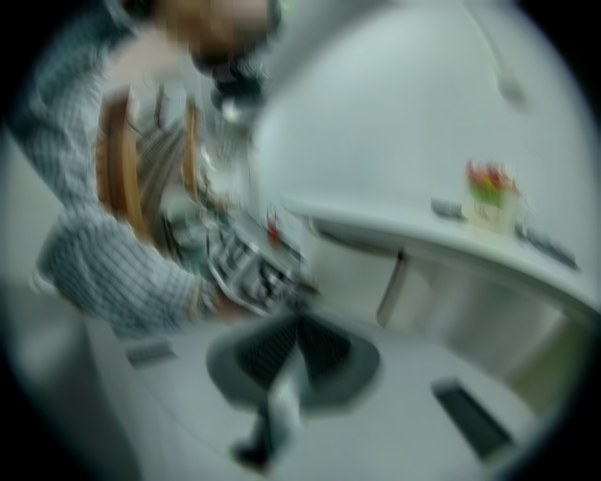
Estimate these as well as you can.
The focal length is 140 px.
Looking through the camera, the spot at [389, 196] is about 25 inches away.
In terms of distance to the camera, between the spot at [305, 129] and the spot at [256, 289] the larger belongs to the spot at [305, 129].
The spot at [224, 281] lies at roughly 6 inches from the camera.
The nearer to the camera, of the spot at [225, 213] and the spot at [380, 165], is the spot at [380, 165].
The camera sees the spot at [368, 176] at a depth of 29 inches.
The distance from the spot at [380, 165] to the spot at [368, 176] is 4 inches.
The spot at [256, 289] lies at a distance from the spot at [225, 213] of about 138 inches.
